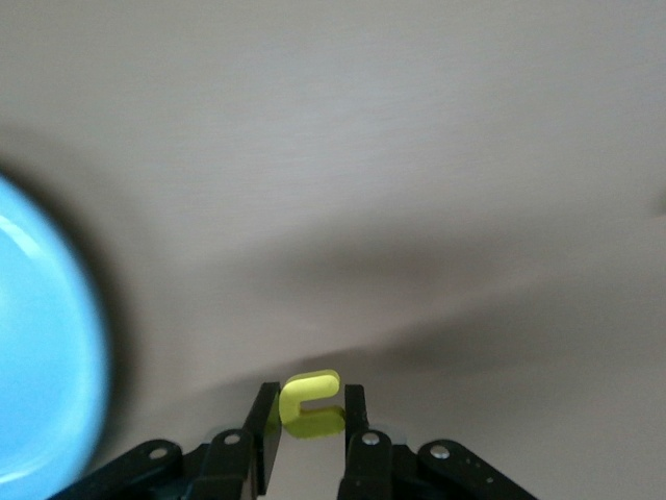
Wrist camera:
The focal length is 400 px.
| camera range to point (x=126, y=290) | 193 millimetres. |
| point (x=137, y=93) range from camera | 181 millimetres. |
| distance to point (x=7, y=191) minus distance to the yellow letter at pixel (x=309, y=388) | 28 millimetres. |
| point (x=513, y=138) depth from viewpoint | 174 millimetres. |
